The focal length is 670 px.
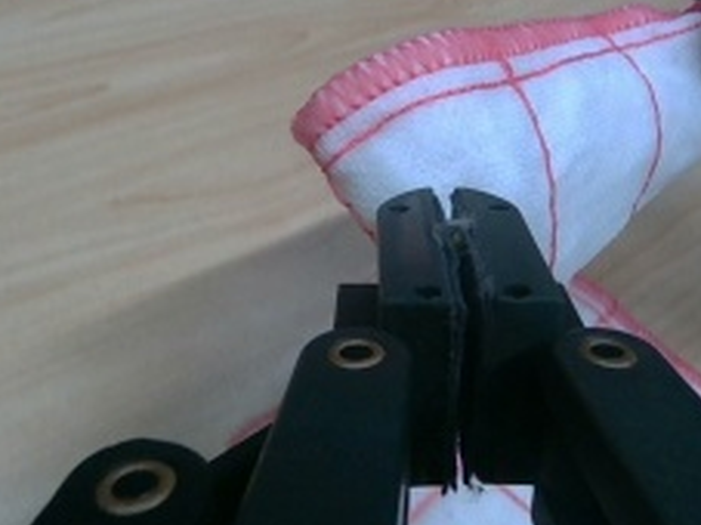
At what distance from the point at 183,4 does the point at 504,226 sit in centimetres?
26.2

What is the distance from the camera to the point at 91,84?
0.260 meters

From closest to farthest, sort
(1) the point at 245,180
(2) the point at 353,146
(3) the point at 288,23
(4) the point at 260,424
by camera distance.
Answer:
(2) the point at 353,146 < (4) the point at 260,424 < (1) the point at 245,180 < (3) the point at 288,23

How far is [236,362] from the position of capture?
0.198 metres

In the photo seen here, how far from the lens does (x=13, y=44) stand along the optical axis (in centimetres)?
26.5

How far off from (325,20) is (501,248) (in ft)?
0.871

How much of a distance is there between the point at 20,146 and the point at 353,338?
0.201m

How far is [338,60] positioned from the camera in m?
0.304

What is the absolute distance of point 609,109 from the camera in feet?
0.440

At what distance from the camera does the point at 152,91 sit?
265 mm

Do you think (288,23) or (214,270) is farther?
(288,23)

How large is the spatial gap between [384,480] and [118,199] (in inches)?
7.60

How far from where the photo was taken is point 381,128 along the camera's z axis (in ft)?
0.317

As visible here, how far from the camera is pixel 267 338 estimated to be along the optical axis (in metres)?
0.206

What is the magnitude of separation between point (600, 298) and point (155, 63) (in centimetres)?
19.9

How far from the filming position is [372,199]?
0.102 m

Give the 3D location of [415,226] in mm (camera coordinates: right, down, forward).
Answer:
(9, -5, 91)

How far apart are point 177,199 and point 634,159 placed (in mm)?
150

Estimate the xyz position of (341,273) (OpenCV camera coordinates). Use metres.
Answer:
(-0.003, 0.003, 0.227)

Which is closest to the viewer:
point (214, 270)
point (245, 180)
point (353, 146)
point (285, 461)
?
point (285, 461)

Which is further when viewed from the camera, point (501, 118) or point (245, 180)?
point (245, 180)

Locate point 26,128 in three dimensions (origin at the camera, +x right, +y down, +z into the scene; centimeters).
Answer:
(-11.4, -4.8, 23.8)

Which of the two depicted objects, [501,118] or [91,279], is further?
[91,279]
